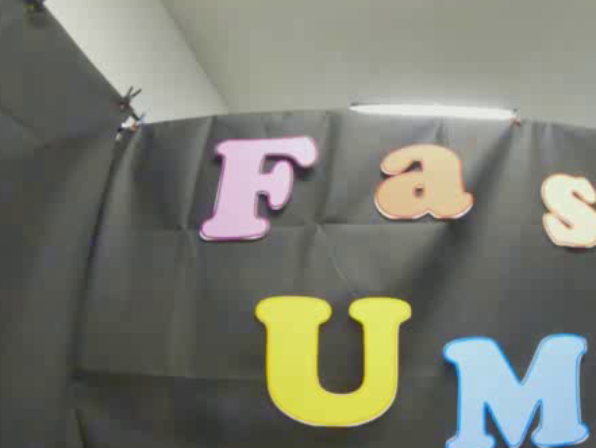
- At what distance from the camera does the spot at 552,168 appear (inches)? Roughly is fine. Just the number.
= 40
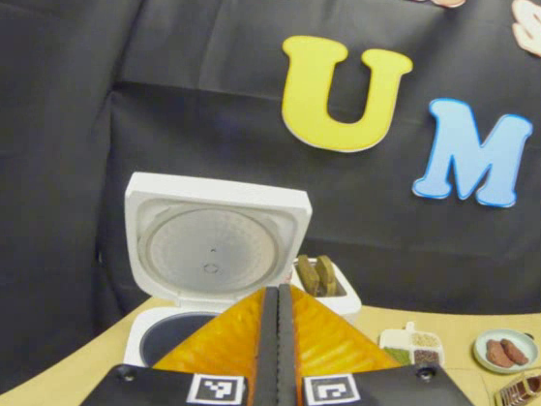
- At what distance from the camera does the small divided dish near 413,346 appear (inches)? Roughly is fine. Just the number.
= 25
